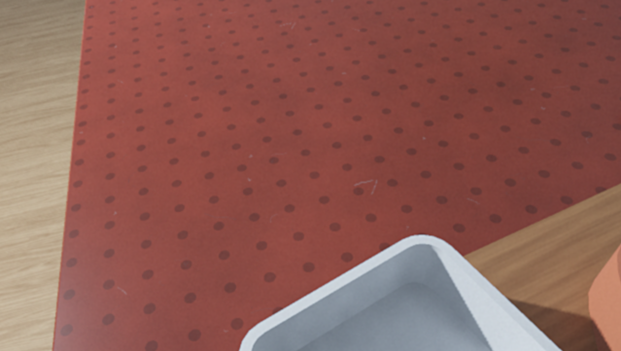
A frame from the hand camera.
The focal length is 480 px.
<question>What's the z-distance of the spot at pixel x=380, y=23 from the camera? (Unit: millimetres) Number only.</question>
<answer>472</answer>
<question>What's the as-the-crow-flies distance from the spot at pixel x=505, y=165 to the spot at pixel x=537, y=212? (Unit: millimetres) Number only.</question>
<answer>42</answer>
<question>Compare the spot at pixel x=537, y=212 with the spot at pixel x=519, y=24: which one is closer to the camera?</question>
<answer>spot at pixel x=537, y=212</answer>
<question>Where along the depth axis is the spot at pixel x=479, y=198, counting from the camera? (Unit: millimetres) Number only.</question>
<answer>314</answer>
